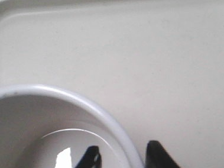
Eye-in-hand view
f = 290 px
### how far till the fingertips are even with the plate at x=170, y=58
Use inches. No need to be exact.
5

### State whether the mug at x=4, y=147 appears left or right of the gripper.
left

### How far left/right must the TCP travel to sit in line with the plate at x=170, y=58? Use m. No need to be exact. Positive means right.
0.03

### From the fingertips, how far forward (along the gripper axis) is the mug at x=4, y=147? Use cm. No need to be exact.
4

